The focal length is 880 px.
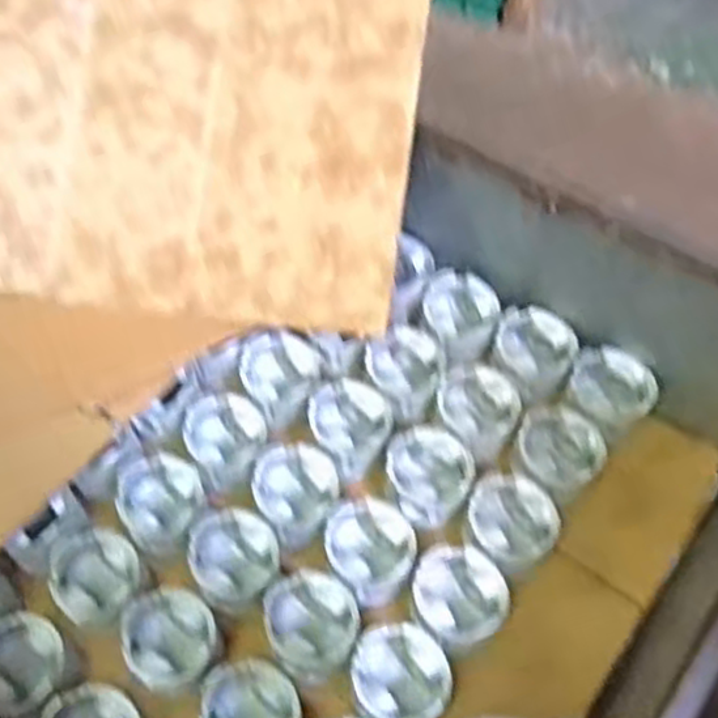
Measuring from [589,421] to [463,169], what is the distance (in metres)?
0.310

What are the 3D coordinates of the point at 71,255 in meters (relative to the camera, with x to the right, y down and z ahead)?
(-0.343, -0.123, 1.025)

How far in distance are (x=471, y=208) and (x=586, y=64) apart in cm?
107.8

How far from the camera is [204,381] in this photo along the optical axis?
1.014m

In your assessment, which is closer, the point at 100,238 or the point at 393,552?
the point at 393,552

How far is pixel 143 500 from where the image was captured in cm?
93.6

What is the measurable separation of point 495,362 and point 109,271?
46.9cm

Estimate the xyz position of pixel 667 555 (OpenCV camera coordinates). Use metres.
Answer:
(0.340, 0.217, 1.004)

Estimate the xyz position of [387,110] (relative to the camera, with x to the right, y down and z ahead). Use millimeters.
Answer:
(32, -279, 987)

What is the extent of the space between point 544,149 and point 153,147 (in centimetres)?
83.1

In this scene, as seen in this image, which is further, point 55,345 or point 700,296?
point 55,345

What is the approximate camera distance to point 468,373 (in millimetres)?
1017

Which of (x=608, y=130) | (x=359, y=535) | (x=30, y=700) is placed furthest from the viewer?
(x=608, y=130)

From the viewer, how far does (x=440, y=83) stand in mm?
1869

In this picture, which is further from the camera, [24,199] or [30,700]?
[24,199]

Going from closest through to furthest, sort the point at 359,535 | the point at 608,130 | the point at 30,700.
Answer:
the point at 30,700 → the point at 359,535 → the point at 608,130

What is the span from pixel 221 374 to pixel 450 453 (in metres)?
0.278

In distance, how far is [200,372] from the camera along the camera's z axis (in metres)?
1.014

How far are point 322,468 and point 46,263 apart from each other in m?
0.410

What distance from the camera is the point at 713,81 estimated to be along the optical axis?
193.0 cm

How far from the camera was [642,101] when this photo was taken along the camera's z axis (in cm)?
181.5

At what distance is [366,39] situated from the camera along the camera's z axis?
1001 millimetres

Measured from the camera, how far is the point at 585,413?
39.09 inches
